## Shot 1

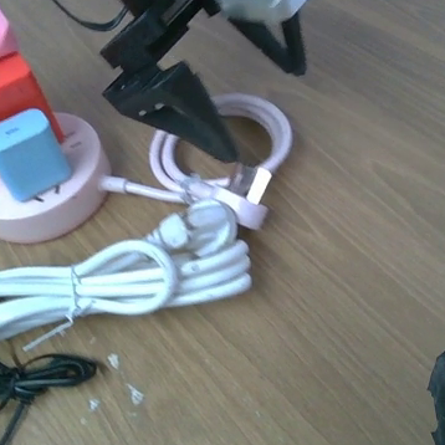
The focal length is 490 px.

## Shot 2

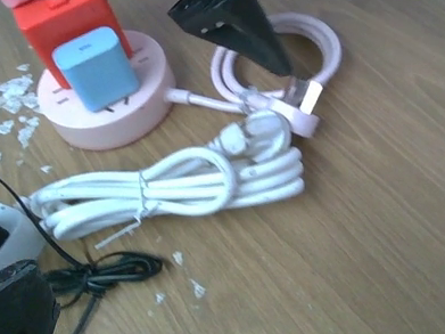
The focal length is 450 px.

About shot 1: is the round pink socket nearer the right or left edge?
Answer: left
